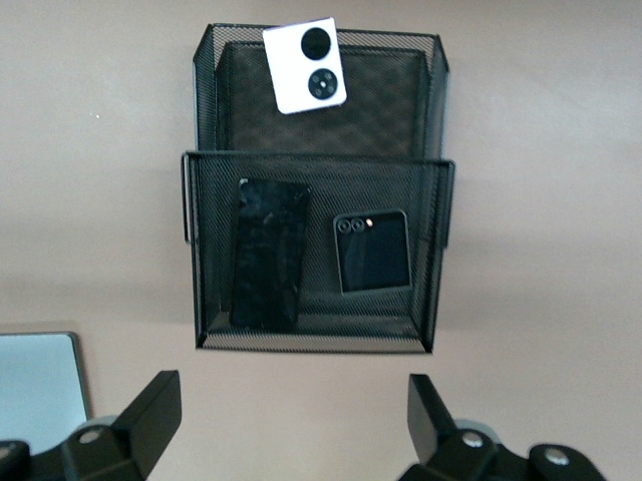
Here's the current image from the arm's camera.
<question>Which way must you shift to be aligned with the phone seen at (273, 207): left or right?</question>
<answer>left</answer>
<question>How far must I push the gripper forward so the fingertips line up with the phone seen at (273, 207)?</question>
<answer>about 22.7 centimetres</answer>
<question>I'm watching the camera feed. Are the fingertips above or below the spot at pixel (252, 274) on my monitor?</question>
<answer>below</answer>
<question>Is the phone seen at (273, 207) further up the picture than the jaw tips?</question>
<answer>yes</answer>
